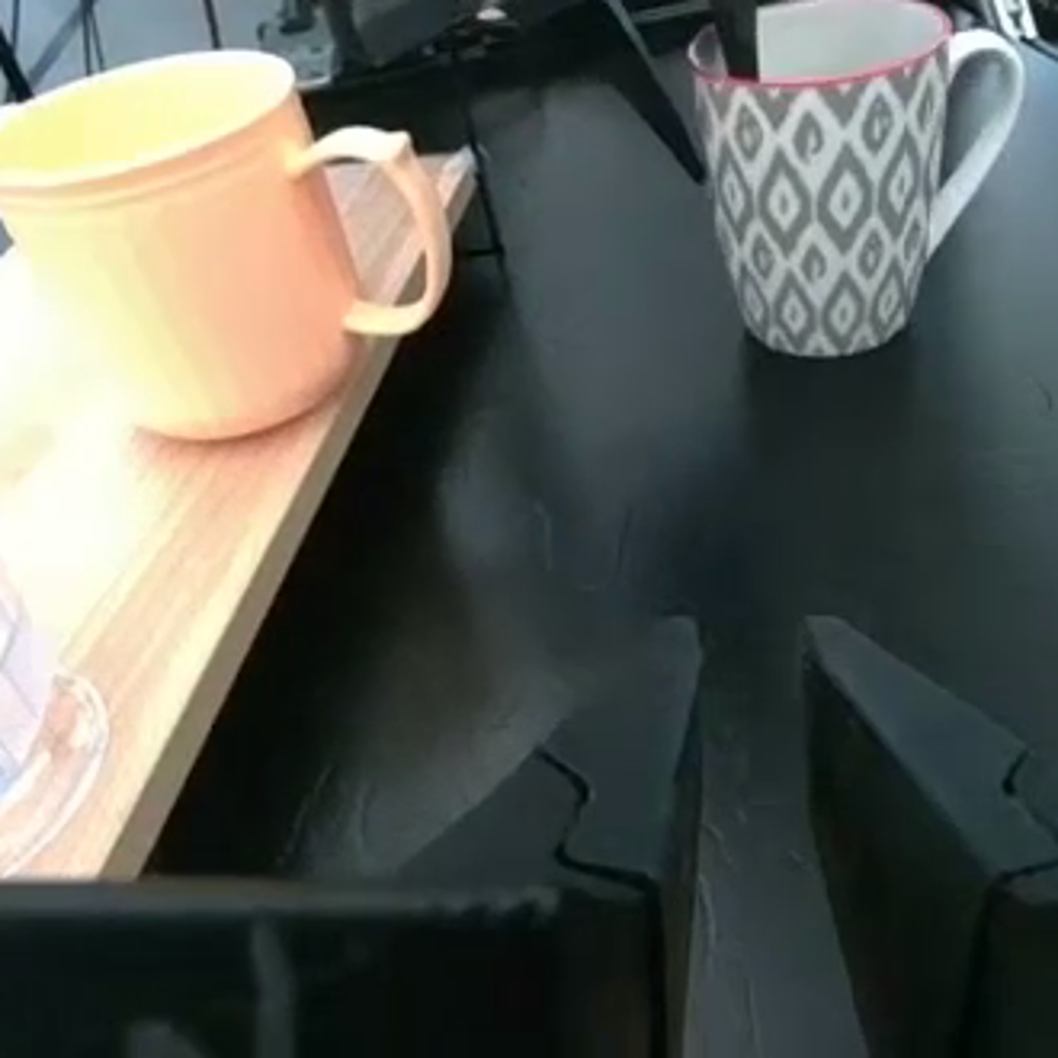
Query: After rotating this photo by 360 degrees, is the yellow mug to the left or right of the handle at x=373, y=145?
Result: left
Query: After rotating the photo 90 degrees clockwise, is the handle higher or lower than the yellow mug?
Result: lower
